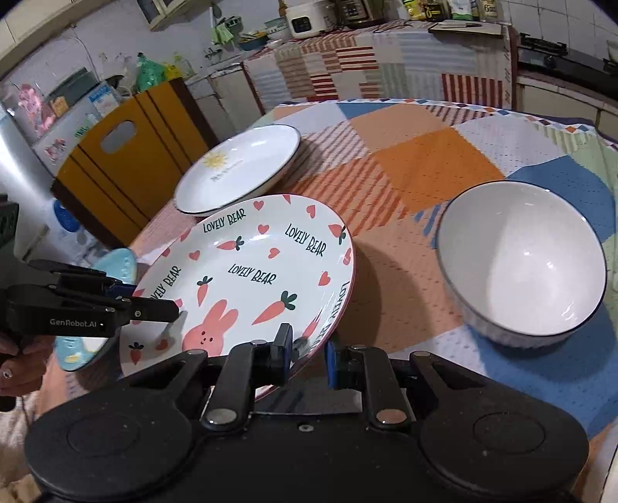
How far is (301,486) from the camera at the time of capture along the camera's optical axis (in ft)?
0.129

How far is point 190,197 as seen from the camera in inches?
15.74

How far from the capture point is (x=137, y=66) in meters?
1.564

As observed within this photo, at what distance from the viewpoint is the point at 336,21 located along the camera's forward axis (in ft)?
3.583

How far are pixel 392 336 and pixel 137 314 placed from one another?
190 millimetres

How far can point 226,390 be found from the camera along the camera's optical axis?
6.7 cm

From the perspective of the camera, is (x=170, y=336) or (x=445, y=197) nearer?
(x=170, y=336)

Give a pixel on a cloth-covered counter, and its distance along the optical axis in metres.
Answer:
[386, 65], 0.943 metres

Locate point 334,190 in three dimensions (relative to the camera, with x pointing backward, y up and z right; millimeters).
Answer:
(-324, 92, 32)

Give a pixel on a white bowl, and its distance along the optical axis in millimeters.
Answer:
(521,263), 178 millimeters

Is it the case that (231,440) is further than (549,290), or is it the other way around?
(549,290)

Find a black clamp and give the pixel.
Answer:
[154, 305]

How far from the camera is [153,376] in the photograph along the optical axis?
0.074 metres

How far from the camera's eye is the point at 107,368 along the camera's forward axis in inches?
11.16

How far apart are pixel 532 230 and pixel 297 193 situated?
10.24 inches

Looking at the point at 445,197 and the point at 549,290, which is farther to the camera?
the point at 445,197

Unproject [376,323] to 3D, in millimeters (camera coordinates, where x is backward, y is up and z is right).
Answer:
(-213, -41, 53)

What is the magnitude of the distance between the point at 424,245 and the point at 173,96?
65.3 cm

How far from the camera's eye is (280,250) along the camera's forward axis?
0.748 ft

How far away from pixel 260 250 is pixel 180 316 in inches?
3.42
